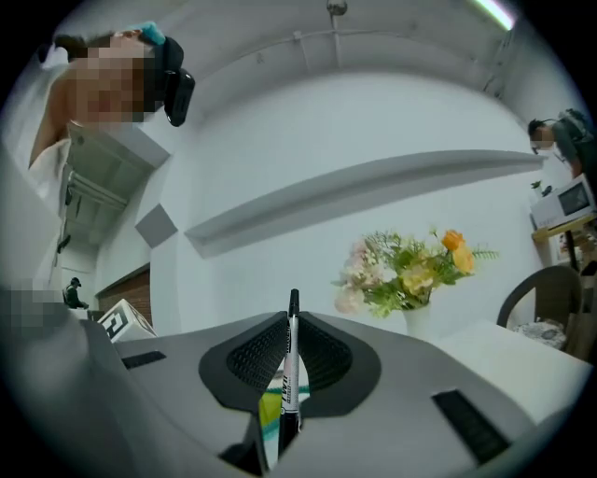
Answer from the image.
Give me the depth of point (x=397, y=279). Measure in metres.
It's about 0.19 m away.
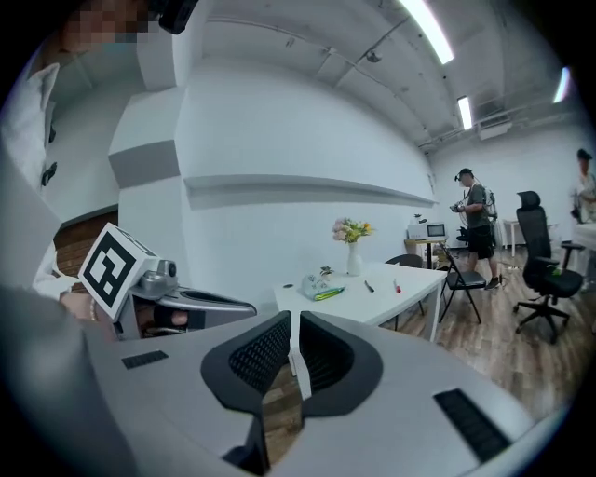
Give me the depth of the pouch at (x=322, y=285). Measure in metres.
It's about 0.62 m away.
